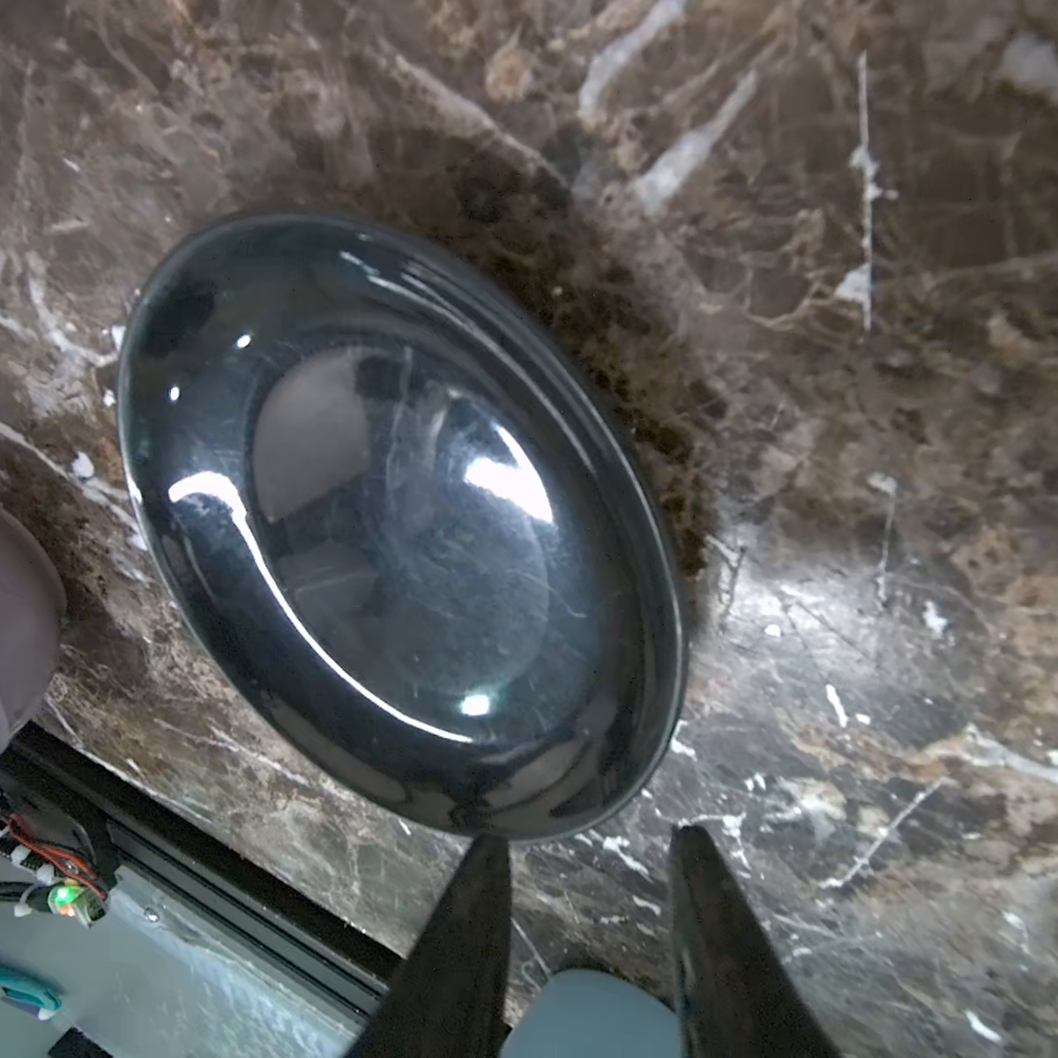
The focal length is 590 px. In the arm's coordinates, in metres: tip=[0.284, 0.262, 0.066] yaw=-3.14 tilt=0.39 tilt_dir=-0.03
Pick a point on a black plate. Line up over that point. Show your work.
Black plate: at (405, 523)
Going straight down, the gripper lands at: (650, 711)
Error right in the picture ≈ -0.062 m
Error up in the picture ≈ 0.026 m
Picture right, in the arm's axes = (cos(yaw), sin(yaw)) = (cos(-3.14), sin(-3.14)) = (-1.000, -0.002)
Picture up, in the arm's axes = (-sin(yaw), cos(yaw)) = (0.002, -1.000)
Move = error right · picture right + error up · picture up = -0.062 · (-1.000, -0.002) + 0.026 · (0.002, -1.000) = (0.062, -0.026) m
Goal = tip + move = (0.284, 0.262) + (0.062, -0.026) = (0.346, 0.236) m
Distance to move = √(0.062² + (-0.026)²) = 0.067 m
Lined up before moving (within 0.02 m)? 0.067 ≥ 0.02, so no
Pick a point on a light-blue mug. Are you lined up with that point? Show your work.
Light-blue mug: at (588, 1017)
Going straight down, the gripper lands at: (650, 711)
Error right in the picture ≈ -0.016 m
Error up in the picture ≈ -0.130 m
Picture right, in the arm's axes = (cos(yaw), sin(yaw)) = (cos(-3.14), sin(-3.14)) = (-1.000, -0.002)
Picture up, in the arm's axes = (-sin(yaw), cos(yaw)) = (0.002, -1.000)
Move = error right · picture right + error up · picture up = -0.016 · (-1.000, -0.002) + (-0.130) · (0.002, -1.000) = (0.016, 0.130) m
Goal = tip + move = (0.284, 0.262) + (0.016, 0.130) = (0.300, 0.392) m
Distance to move = √(0.016² + 0.130²) = 0.131 m
Lined up (within 0.02 m)? 0.131 ≥ 0.02, so no
